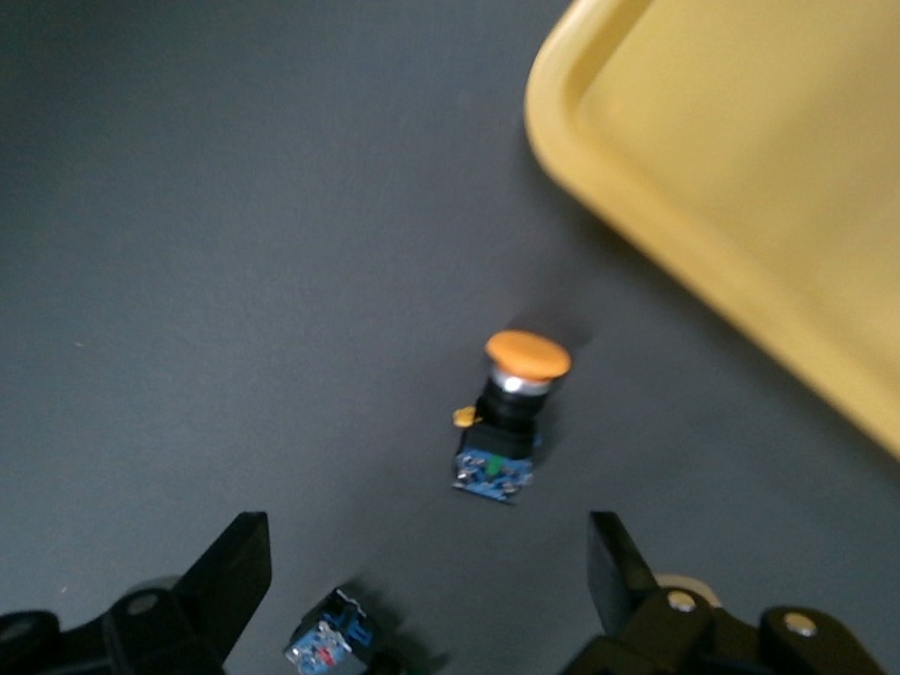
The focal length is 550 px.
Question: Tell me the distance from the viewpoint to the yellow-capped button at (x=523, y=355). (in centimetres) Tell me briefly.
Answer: The depth of the yellow-capped button at (x=523, y=355) is 24.8 cm.

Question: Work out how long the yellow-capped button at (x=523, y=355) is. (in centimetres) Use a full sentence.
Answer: A ruler laid along the yellow-capped button at (x=523, y=355) would read about 3.9 cm.

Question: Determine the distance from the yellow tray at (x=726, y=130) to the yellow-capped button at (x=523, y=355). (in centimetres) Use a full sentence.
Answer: As the crow flies, the yellow tray at (x=726, y=130) to the yellow-capped button at (x=523, y=355) is 13.2 cm.

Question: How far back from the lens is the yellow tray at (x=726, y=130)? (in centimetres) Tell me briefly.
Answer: The depth of the yellow tray at (x=726, y=130) is 23.5 cm.

